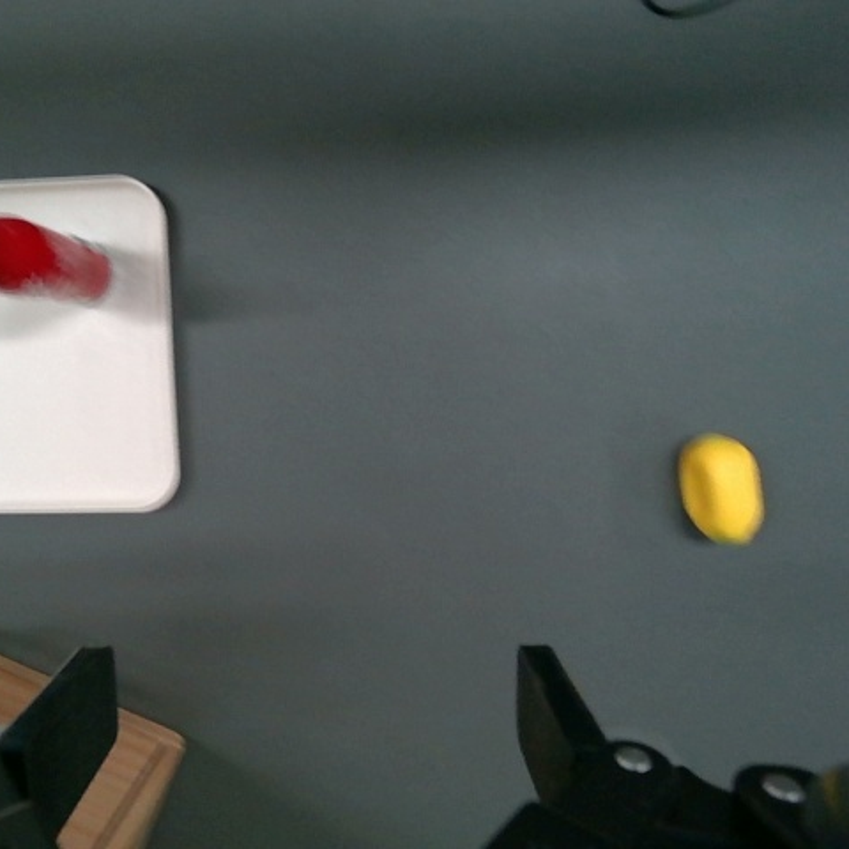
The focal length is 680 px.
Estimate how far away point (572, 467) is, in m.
0.546
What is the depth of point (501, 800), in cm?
58.1
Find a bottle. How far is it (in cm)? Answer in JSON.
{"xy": [18, 257], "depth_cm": 41.6}
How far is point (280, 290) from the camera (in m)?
0.540
